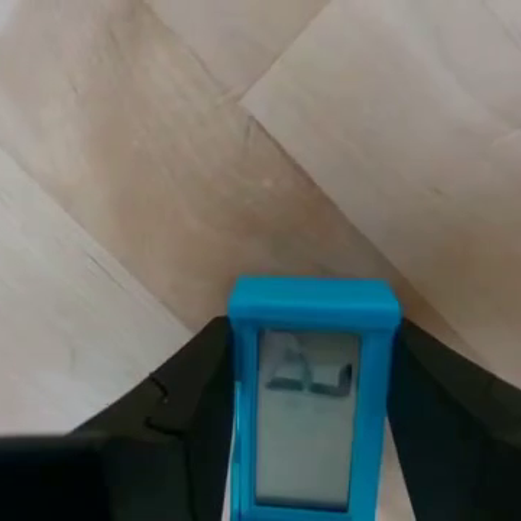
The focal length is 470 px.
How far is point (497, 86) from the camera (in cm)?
8.5
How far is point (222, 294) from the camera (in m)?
0.104
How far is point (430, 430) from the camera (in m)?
0.077
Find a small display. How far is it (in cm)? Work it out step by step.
Pixel: (307, 359)
Opposite edges: (256, 417), (353, 422)
Size in the image = sqrt((353 - 256)^2 + (422 - 417)^2) = 97 px
Physical size ≈ 2.1 cm
Depth = focal length * physical size / size in the image = 470 * 2.1 / 97 = 10.2 cm
